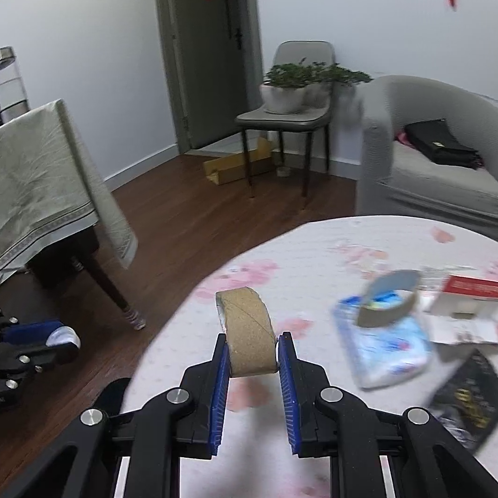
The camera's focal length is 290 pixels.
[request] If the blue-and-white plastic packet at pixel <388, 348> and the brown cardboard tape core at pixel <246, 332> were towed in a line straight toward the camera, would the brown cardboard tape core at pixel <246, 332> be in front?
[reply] Yes
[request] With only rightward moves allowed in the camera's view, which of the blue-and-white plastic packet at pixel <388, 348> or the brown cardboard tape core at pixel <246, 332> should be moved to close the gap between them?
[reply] The brown cardboard tape core
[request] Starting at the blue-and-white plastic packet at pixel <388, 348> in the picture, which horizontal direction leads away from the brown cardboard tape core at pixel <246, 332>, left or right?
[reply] Right
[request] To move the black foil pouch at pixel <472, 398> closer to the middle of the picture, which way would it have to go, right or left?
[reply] Left
